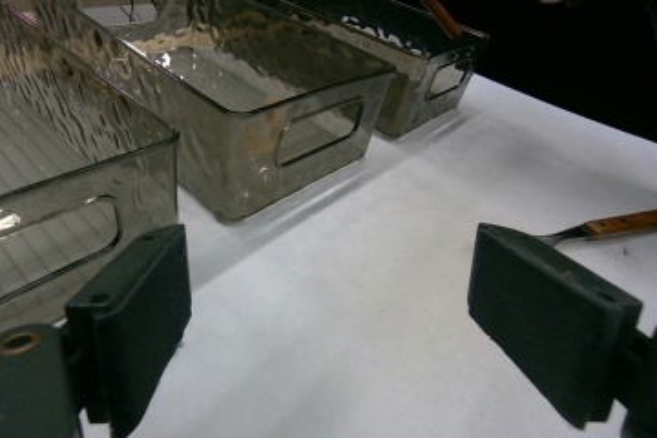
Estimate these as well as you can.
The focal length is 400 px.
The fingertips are 92 millimeters off the table.
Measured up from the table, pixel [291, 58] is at 46 millimeters.
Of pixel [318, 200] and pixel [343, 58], pixel [318, 200] is lower.
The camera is 170 millimeters above the table.
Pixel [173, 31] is 19 millimeters above the table.
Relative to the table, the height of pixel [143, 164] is 70 millimeters.
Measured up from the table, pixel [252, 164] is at 42 millimeters.
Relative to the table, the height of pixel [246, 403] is 0 millimeters.
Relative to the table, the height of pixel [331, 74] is 51 millimeters.
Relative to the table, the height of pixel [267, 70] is 24 millimeters.
